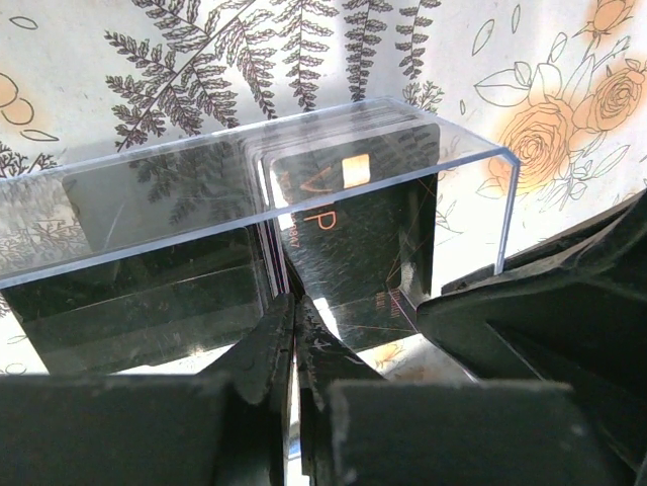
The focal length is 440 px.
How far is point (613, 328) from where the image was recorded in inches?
3.58

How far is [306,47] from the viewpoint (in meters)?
0.138

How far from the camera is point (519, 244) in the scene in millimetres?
218

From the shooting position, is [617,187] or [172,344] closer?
[172,344]

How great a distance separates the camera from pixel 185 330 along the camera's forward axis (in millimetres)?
162

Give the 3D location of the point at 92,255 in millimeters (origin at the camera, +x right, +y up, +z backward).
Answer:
(-50, -3, -92)

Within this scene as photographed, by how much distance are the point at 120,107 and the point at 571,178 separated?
0.193m

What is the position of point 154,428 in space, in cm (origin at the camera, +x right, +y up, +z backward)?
(-1.2, -1.3, -3.0)

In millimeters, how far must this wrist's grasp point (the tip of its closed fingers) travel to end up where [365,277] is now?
26

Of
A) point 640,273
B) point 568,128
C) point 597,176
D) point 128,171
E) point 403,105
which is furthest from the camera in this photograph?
point 597,176

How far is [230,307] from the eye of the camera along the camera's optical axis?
16.1cm

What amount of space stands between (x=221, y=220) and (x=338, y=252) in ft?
0.177

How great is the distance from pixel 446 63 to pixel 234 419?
0.494ft

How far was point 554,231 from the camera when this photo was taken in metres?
0.221

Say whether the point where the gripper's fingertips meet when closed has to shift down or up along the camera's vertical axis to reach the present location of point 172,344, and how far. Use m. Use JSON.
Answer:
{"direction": "down", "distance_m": 0.019}

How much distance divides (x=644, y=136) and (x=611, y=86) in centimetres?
3.9

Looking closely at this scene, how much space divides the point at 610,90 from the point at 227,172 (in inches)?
6.59

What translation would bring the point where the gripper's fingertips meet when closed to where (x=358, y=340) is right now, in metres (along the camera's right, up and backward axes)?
(0.023, -0.017, -0.016)

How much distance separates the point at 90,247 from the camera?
0.095 meters

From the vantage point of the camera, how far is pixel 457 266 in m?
0.212

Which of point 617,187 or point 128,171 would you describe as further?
point 617,187

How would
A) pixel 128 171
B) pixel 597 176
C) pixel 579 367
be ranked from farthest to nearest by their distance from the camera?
1. pixel 597 176
2. pixel 128 171
3. pixel 579 367

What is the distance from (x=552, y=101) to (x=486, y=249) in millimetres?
70

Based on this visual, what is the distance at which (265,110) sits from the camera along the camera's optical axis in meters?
0.143

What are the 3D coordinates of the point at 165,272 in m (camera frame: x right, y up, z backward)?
(-0.055, -0.010, -0.147)

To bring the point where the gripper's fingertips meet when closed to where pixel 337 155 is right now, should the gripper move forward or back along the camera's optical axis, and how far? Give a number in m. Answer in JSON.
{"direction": "back", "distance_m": 0.031}

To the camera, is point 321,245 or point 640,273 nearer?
point 640,273
